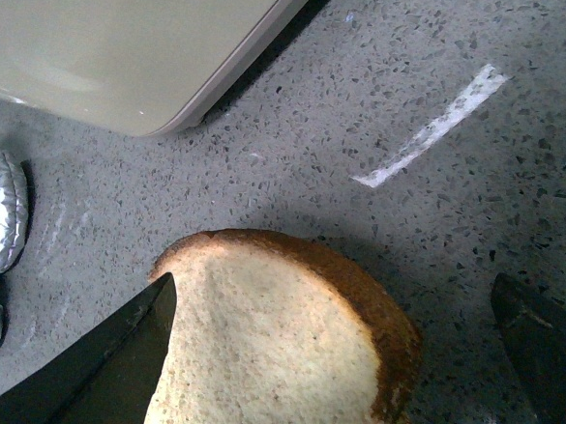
On which side, left or right, of the fingers is the bread at pixel (274, 336)?
[A] left [B] right
=> [A] left
vertical offset, wrist-cam image, gripper line to the bread at pixel (274, 336)
Answer in millimeters. A rough figure will do.
=> down by 12 millimetres
